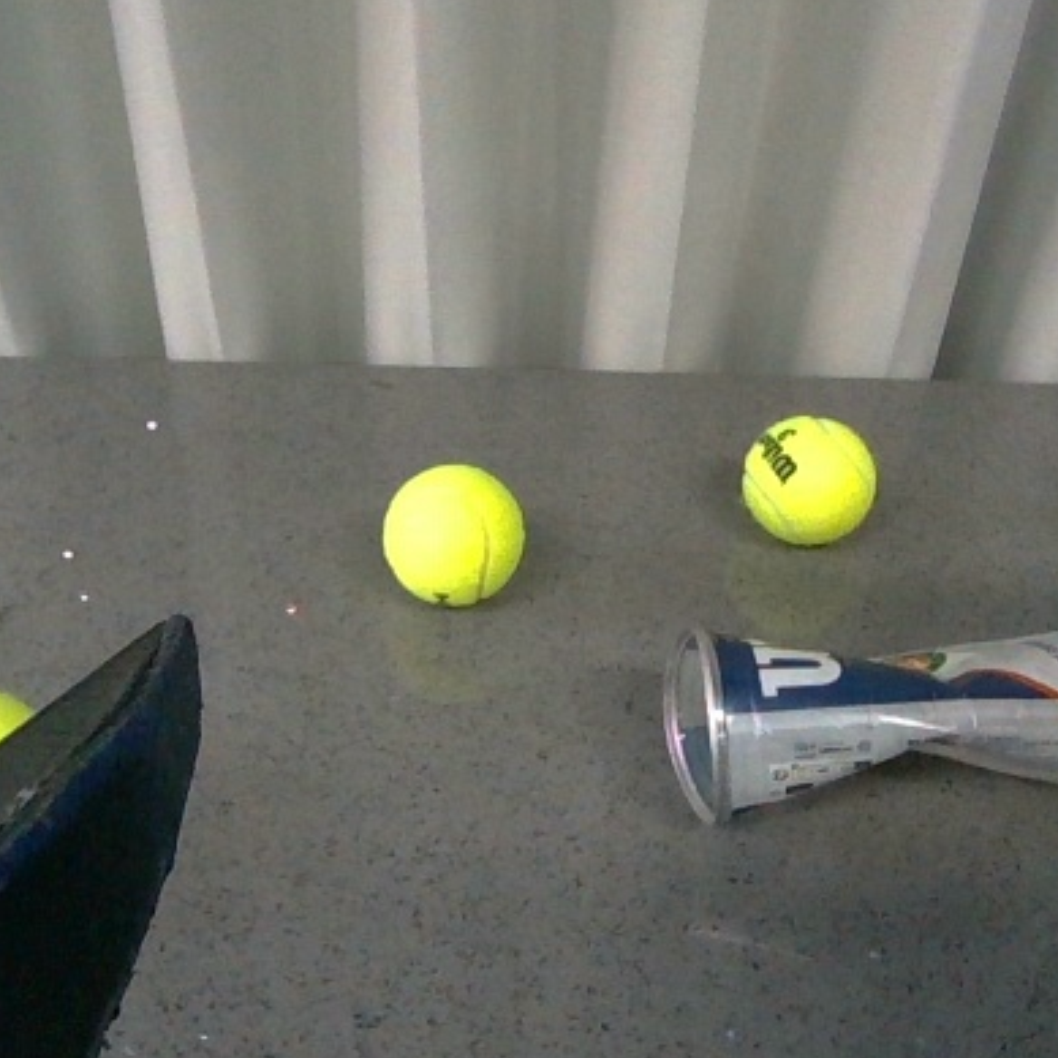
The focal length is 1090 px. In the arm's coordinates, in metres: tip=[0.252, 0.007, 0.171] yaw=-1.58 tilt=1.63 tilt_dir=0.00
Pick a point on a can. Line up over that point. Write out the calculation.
Can: at (904, 703)
Going straight down, the gripper lands: below the picture
Gap right in the picture ~ 0.126 m
Gap up in the picture ~ 0.218 m
Picture right, in the arm's axes = (cos(yaw), sin(yaw)) = (cos(-1.58), sin(-1.58)) = (-0.009, -1.000)
Picture up, in the arm's axes = (-sin(yaw), cos(yaw)) = (1.000, -0.009)
Move = gap right * picture right + gap up * picture up = 0.126 * (-0.009, -1.000) + 0.218 * (1.000, -0.009) = (0.217, -0.128) m
New position = tip + move = (0.252, 0.007) + (0.217, -0.128) = (0.469, -0.121) m
Distance to move = sqrt(0.217**2 + (-0.128)**2) = 0.252 m
Lined up already (within 0.02 m)? 0.252 >= 0.02, so no
